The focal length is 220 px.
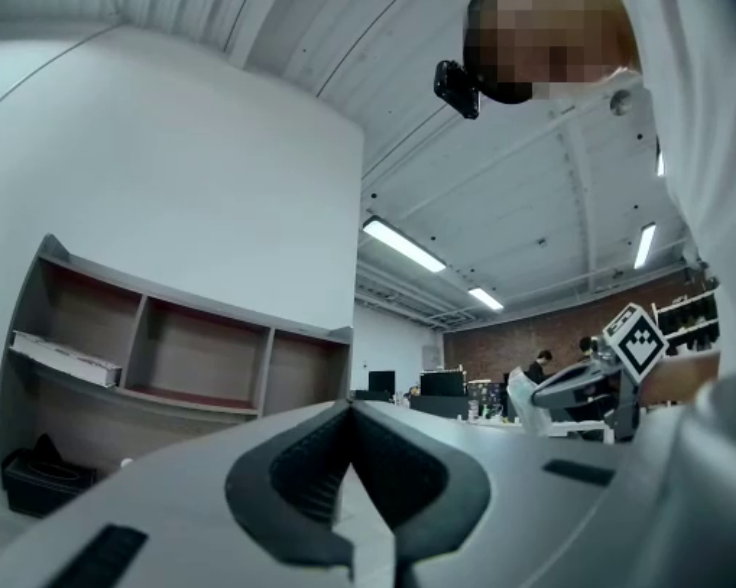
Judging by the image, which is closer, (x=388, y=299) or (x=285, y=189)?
(x=285, y=189)

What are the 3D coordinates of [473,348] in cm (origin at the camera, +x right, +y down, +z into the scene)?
(262.9, 136.0, 511.6)

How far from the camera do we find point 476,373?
15.964 ft

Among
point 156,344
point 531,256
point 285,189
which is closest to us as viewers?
point 156,344

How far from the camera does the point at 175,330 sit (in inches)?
17.68

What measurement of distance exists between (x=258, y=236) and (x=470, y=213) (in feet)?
7.77

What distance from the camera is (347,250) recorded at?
0.96 meters

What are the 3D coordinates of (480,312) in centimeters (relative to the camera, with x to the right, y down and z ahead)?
(270.5, 45.2, 496.4)

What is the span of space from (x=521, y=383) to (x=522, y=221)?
2852 millimetres

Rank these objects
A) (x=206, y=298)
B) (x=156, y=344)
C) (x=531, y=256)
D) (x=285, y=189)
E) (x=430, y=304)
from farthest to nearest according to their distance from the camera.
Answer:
(x=430, y=304) → (x=531, y=256) → (x=285, y=189) → (x=206, y=298) → (x=156, y=344)

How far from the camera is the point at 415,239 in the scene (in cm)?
282.7

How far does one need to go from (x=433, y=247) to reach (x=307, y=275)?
8.323 ft

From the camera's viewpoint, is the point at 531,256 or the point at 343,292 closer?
the point at 343,292

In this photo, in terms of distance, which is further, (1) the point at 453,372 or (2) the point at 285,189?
(1) the point at 453,372

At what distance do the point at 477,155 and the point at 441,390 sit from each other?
8.645 feet

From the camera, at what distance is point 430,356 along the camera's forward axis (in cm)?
515.9

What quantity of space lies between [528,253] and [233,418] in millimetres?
3813

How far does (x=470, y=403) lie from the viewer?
7.340ft

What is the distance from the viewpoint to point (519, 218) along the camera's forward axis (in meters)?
2.30

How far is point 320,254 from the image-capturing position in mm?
851

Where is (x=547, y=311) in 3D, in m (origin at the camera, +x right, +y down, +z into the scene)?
(3.970, 0.389, 4.141)

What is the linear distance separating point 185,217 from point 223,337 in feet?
1.31

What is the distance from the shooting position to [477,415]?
2143mm
